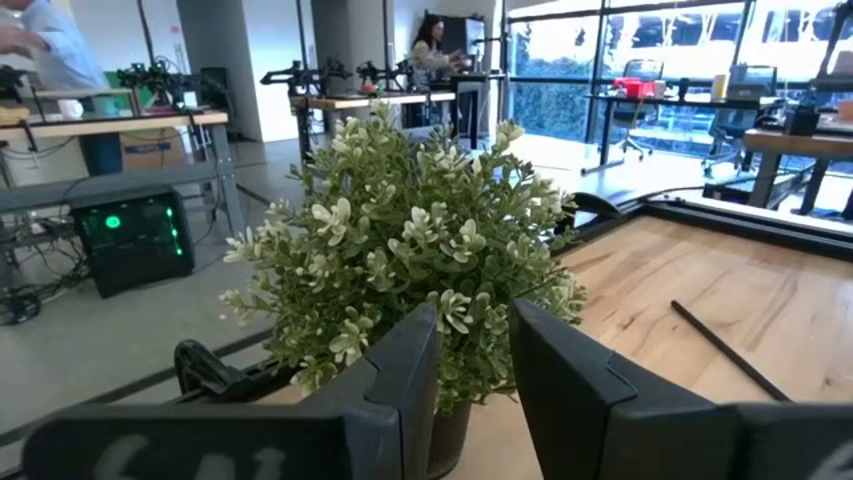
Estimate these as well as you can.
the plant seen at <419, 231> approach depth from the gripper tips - 75 mm.
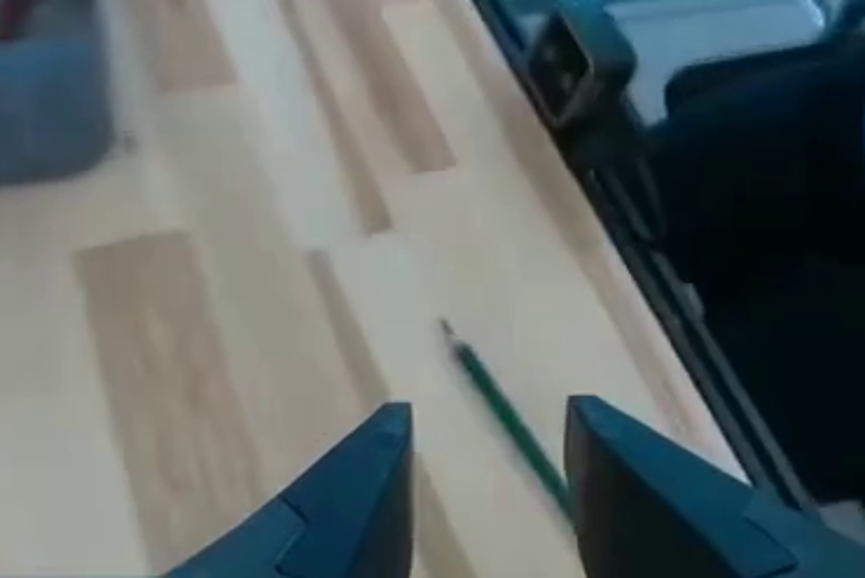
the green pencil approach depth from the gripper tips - 191 mm.
